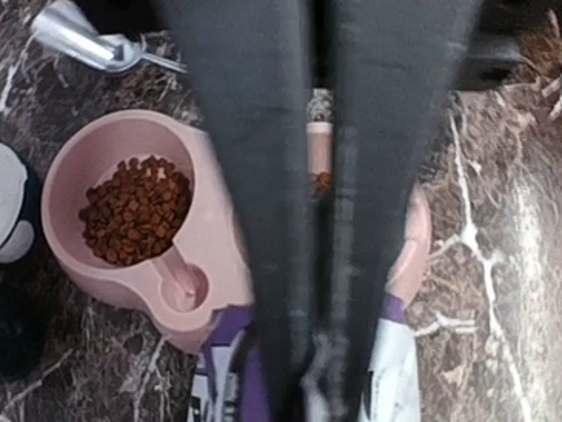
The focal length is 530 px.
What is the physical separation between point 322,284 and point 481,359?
32.8 cm

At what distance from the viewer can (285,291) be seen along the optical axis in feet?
0.238

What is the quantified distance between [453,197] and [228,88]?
357 millimetres

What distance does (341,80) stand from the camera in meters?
0.066

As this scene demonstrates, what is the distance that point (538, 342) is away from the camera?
35.1 centimetres

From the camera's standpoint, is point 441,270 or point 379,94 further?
point 441,270

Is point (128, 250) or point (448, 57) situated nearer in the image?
point (448, 57)

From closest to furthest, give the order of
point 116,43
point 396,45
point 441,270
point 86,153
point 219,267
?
point 396,45
point 219,267
point 441,270
point 86,153
point 116,43

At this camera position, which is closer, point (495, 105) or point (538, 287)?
point (538, 287)

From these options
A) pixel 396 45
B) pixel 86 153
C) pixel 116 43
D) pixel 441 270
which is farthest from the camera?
pixel 116 43

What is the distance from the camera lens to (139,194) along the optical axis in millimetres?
411

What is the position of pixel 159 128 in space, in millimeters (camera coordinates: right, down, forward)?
(-94, -64, 401)

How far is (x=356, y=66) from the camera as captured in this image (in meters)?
0.065

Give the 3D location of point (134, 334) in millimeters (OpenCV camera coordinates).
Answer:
(-114, 97, 396)

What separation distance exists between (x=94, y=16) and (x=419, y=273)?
309 millimetres

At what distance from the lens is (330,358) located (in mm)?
74

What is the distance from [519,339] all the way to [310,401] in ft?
1.095

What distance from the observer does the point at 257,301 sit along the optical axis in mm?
74

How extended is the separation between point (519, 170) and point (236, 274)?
0.781 feet

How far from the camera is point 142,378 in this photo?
1.261 ft

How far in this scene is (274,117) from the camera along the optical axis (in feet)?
0.224

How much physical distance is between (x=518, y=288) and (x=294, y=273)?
1.138 ft

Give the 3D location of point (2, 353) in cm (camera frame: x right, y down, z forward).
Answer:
(-20.4, 10.6, 34.3)
